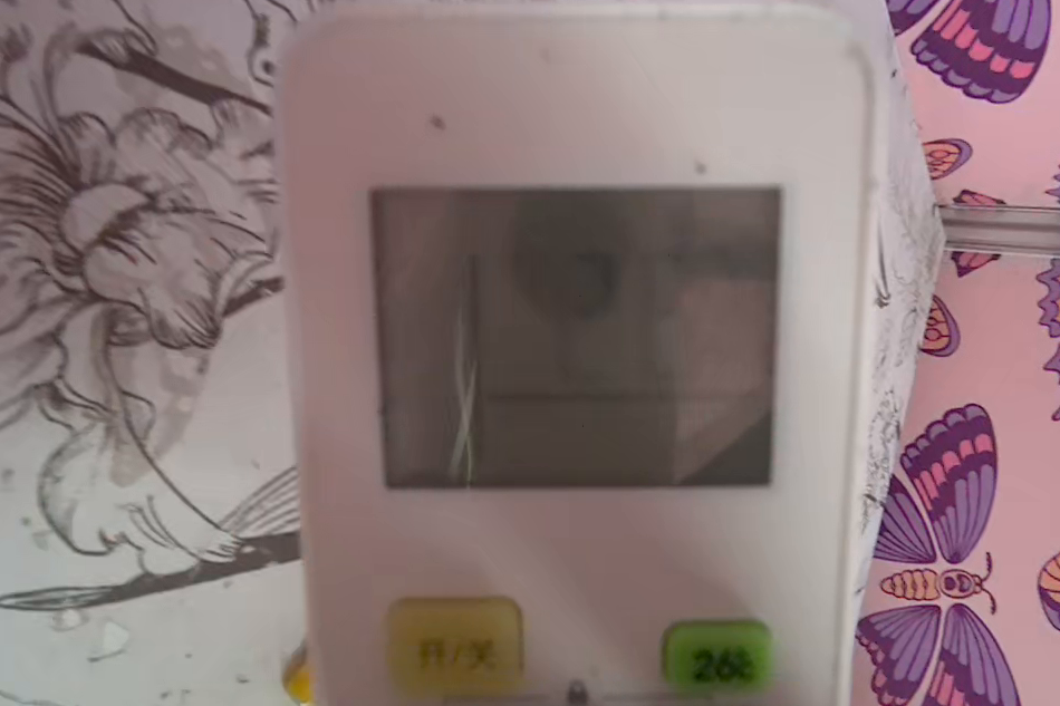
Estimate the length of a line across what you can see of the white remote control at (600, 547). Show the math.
True span: about 4.7 cm
Opposite edges: (304, 547), (853, 547)
Span in the image = 853 - 304 = 549 px
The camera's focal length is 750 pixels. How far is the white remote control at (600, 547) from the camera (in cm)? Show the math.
Depth = focal length * true span / span in the image = 750 * 4.7 / 549 = 6.4 cm
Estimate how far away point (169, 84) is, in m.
0.142
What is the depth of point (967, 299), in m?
0.791
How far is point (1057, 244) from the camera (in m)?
0.743
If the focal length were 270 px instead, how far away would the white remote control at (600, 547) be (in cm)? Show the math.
Depth = focal length * true span / span in the image = 270 * 4.7 / 549 = 2.3 cm
